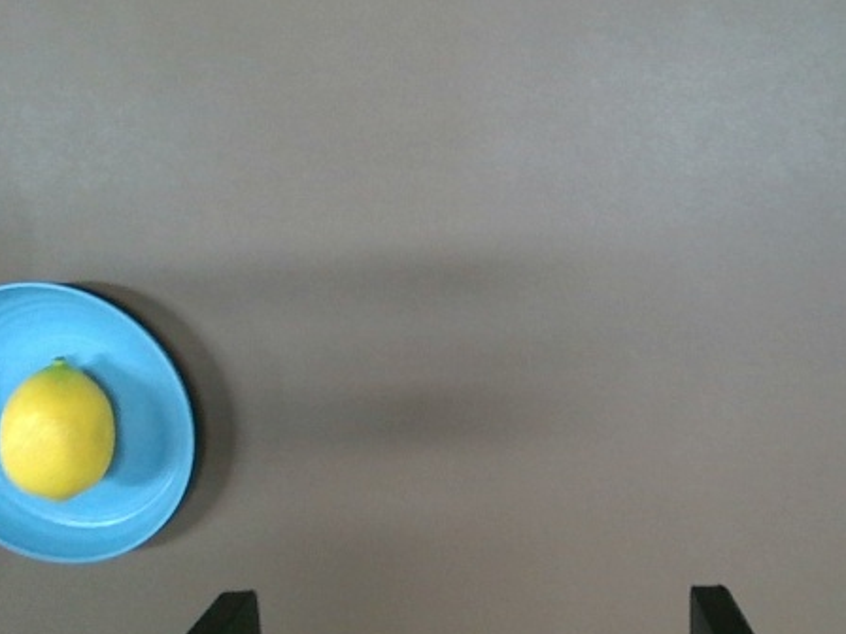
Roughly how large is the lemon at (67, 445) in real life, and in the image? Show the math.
Physical size ≈ 7.6 cm
Opposite edges: (15, 393), (101, 480)
Size in pixels = √((101 − 15)² + (480 − 393)²) = 122 px
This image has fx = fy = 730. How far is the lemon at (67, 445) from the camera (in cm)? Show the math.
Depth = focal length × physical size / size in pixels = 730 × 7.6 / 122 = 45.5 cm
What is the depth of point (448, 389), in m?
0.49
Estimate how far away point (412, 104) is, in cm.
45.8
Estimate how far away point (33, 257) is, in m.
0.50
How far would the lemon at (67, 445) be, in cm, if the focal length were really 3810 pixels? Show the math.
Depth = focal length × physical size / size in pixels = 3810 × 7.6 / 122 = 237.3 cm
